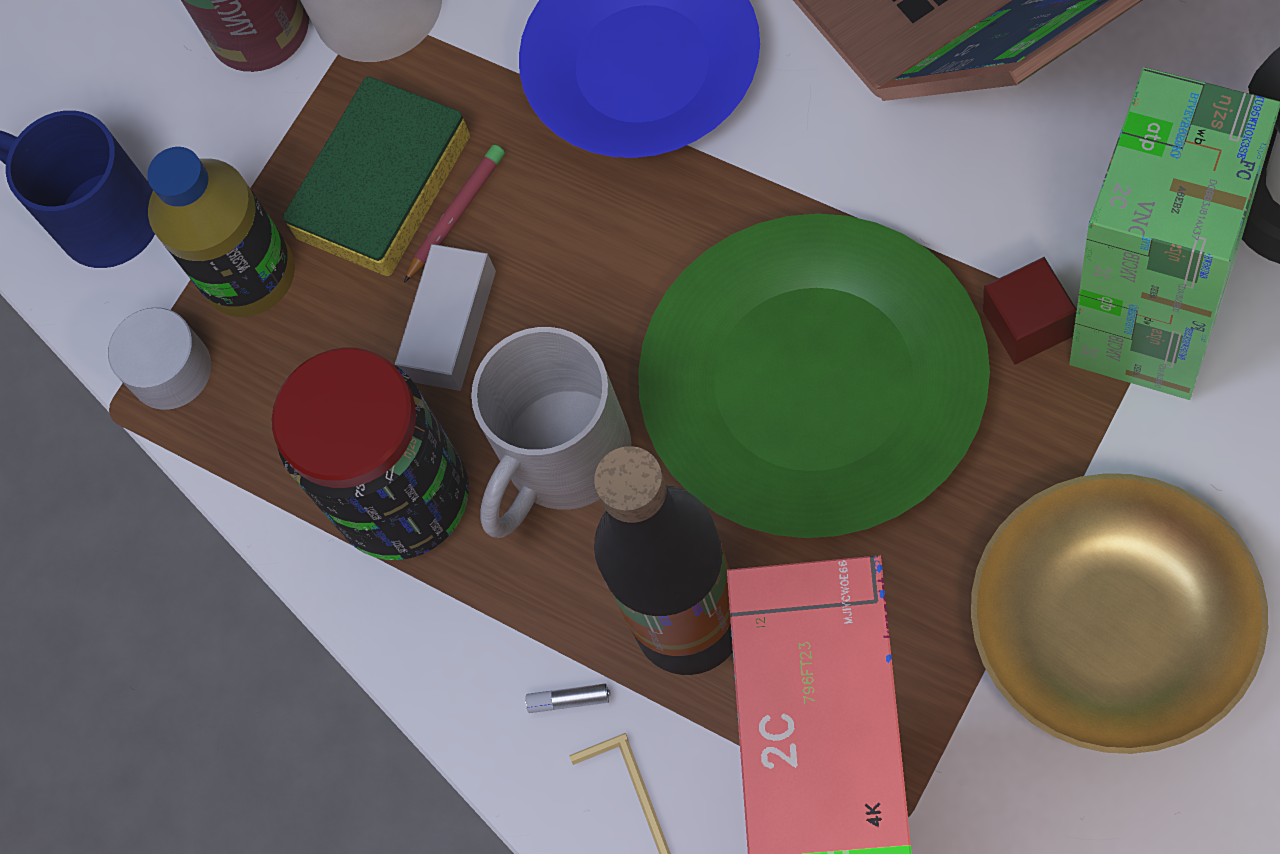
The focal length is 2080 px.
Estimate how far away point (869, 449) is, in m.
1.149
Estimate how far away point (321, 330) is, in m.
1.227
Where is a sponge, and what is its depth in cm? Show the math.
Position in the image: (377, 175)
Opposite edges: (332, 253), (421, 96)
Size in pixels = sqrt((421 - 332)**2 + (253 - 96)**2) = 180 px
True size ~ 10.9 cm
Depth = focal length * true size / size in pixels = 2080 * 10.9 / 180 = 126.0 cm
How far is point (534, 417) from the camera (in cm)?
118.3
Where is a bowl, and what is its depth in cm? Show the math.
Position in the image: (1119, 613)
Opposite edges: (971, 613), (1267, 613)
Size in pixels = 1267 - 971 = 296 px
True size ~ 14.8 cm
Depth = focal length * true size / size in pixels = 2080 * 14.8 / 296 = 104.0 cm
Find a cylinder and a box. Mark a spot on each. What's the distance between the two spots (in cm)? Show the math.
Cylinder: at (159, 358), depth ~ 119.4 cm
Box: at (446, 316), depth ~ 119.0 cm
Difference across the image ~ 16.6 cm
Depth difference = 119.4 - 119.0 = 0.4 cm
Straight-line distance = sqrt(difference across the image**2 + depth difference**2) = sqrt(16.6**2 + 0.4**2) = 16.6 cm
